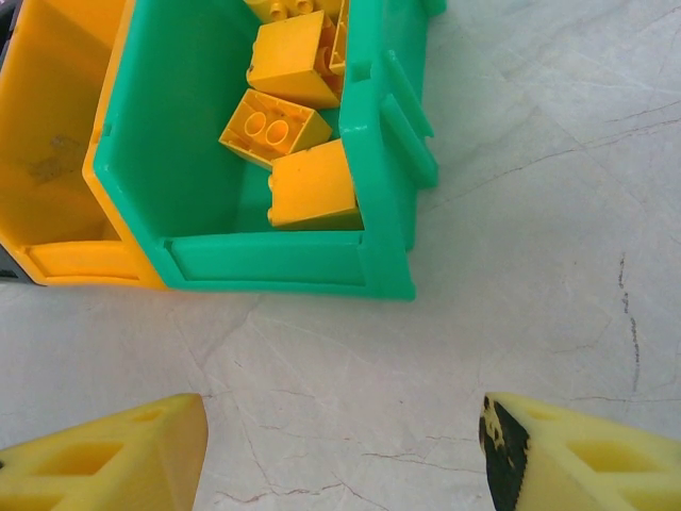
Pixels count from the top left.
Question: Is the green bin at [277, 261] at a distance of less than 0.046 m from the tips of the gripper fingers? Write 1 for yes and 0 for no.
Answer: 0

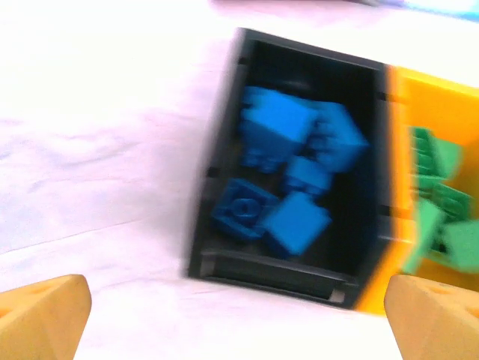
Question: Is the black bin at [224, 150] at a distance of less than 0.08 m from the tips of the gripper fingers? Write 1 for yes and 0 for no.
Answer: 0

